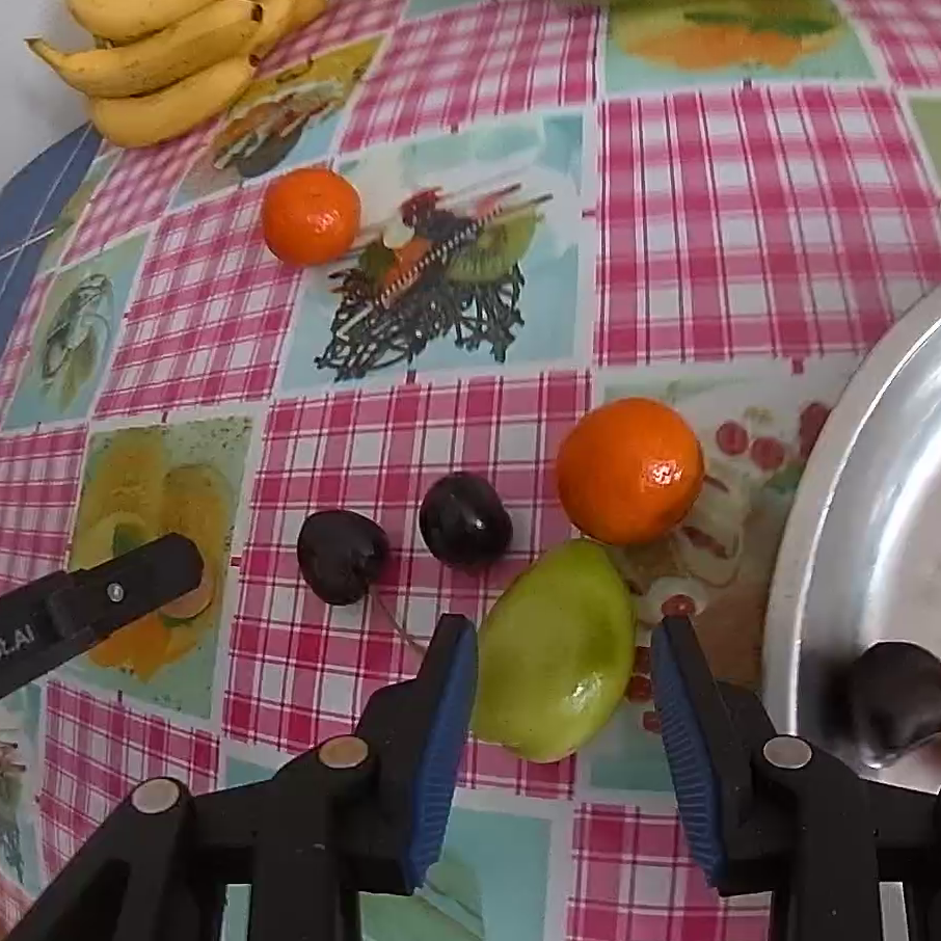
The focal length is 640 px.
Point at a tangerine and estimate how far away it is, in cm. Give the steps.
Location: (628, 465)
Opposite edges: (557, 480), (703, 461)
Span in pixels = sqrt((703 - 557)**2 + (480 - 461)**2) = 147 px
Real span ~ 3.5 cm
Distance from the camera = focal length * real span / span in pixels = 640 * 3.5 / 147 = 15.2 cm
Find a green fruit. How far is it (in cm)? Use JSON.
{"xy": [554, 648], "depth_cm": 12.8}
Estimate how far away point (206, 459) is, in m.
0.22
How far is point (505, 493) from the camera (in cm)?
18.7
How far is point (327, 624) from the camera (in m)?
0.19
